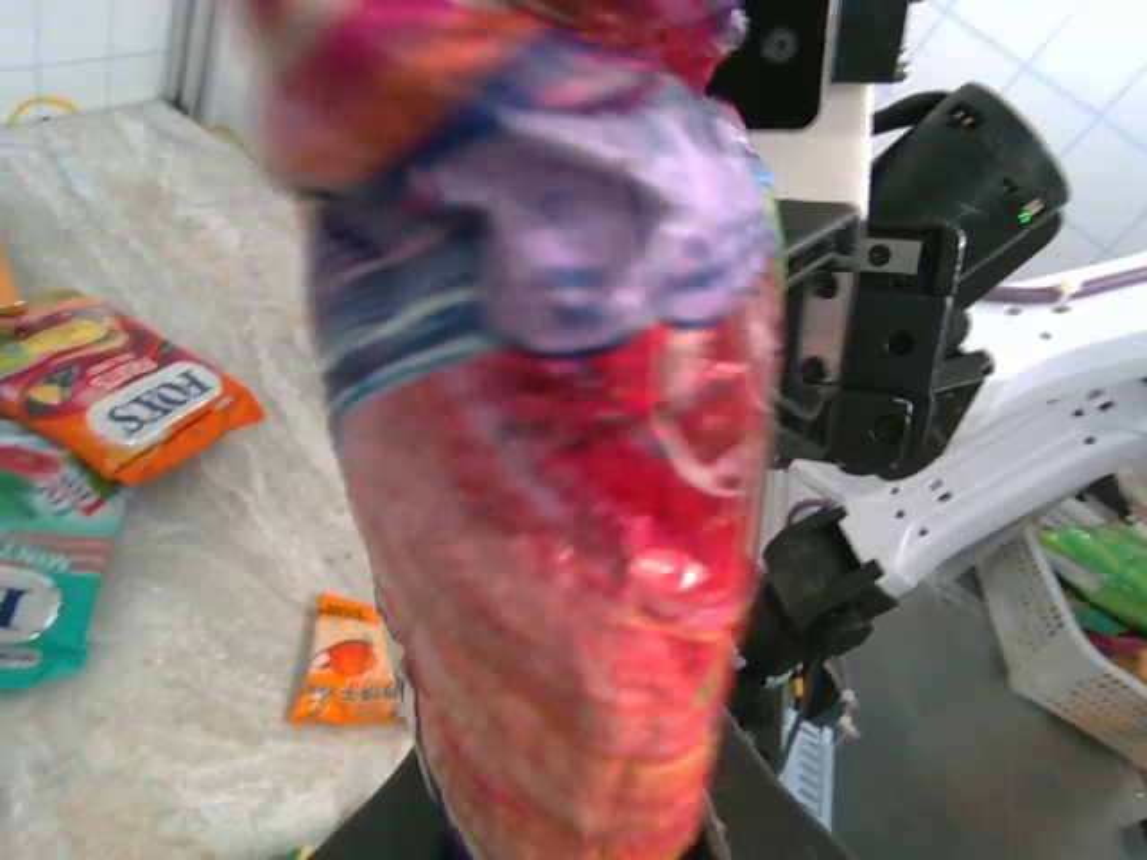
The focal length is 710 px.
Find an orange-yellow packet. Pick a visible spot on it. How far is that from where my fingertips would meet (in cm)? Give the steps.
Where the fingertips would meet: pixel (581, 675), depth ≈ 9.6 cm
Orange-yellow packet: pixel (348, 685), depth ≈ 39.4 cm
Forward = object depth - fingertip depth = 39.4 - 9.6 = 29.8 cm
Right of the fingertips ≈ -12.7 cm
Down from the fingertips ≈ 10.9 cm
Total distance = √(forward² + right² + down²) = √(29.8² + (-12.7)² + 10.9²) = 34.2 cm
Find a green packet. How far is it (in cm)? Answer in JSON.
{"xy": [1101, 559], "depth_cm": 79.1}
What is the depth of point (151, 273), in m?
0.558
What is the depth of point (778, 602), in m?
0.509
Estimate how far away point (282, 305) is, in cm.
60.7
